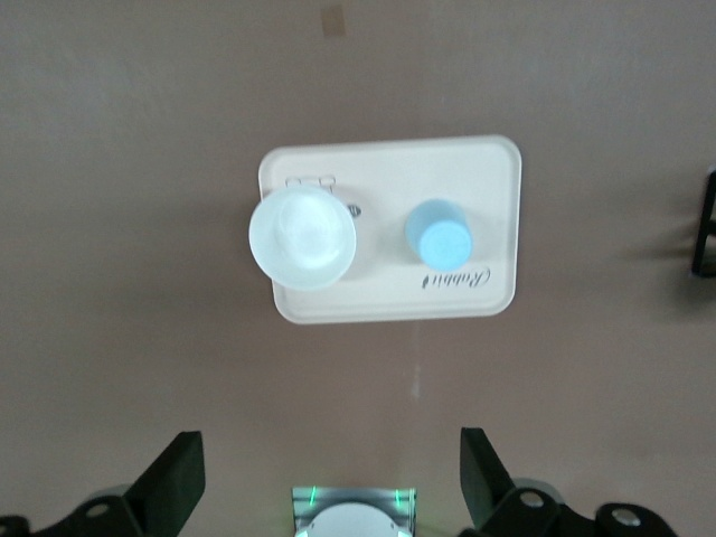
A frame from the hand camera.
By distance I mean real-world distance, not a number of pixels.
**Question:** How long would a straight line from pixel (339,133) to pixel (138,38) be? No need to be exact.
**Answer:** about 24 cm

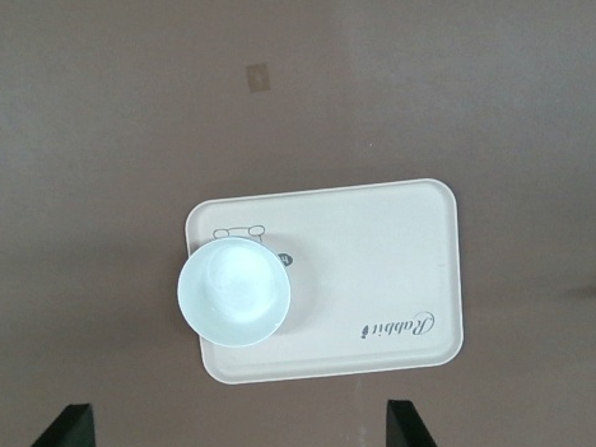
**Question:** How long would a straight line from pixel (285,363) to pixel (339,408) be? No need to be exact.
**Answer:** about 9 cm

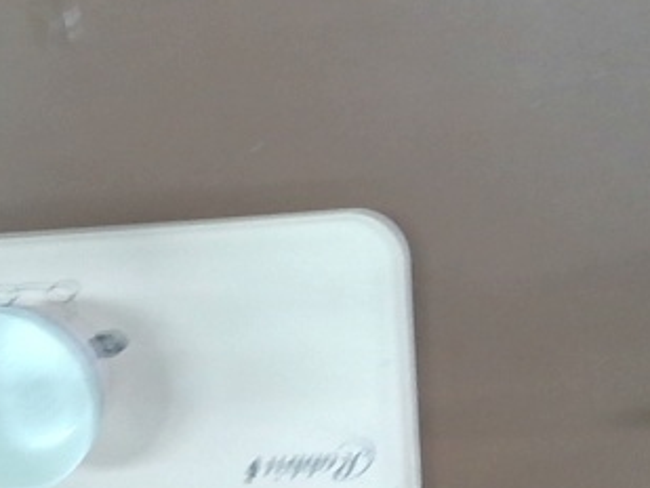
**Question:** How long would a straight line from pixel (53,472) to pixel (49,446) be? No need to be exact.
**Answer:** about 3 cm

